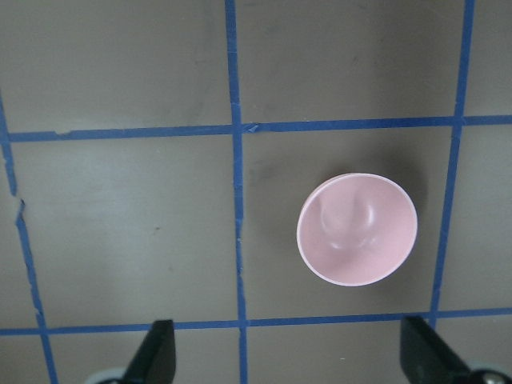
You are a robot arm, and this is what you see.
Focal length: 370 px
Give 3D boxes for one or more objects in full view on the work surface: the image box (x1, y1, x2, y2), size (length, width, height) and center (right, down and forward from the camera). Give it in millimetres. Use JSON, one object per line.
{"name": "pink bowl", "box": [297, 174, 418, 286], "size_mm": [117, 114, 50], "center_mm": [101, 37, 398]}

